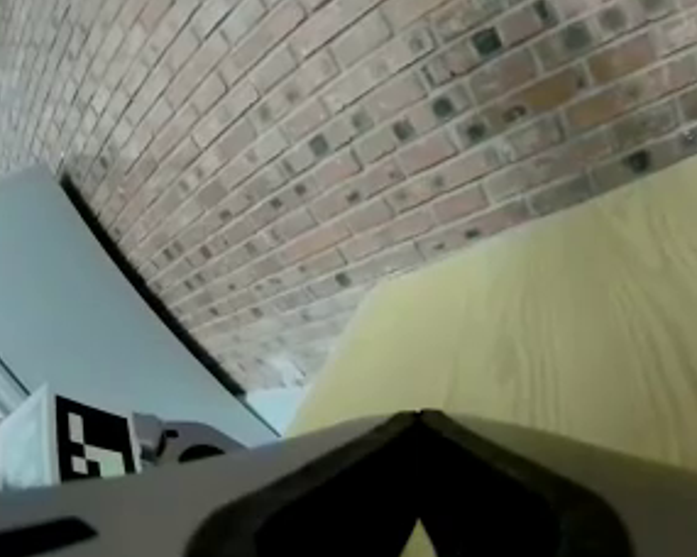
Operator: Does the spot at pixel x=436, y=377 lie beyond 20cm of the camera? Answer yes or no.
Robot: Yes.
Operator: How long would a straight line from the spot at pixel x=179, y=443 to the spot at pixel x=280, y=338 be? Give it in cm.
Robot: 94.0cm.
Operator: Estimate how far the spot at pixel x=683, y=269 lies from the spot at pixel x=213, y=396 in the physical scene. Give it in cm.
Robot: 152.3cm.
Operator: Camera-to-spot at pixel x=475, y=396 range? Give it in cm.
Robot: 29.4cm.
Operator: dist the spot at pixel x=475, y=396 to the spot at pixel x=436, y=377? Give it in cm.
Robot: 5.6cm.
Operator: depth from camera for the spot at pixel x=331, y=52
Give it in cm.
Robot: 59.6cm.
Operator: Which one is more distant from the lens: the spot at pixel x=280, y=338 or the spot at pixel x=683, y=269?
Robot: The spot at pixel x=280, y=338.
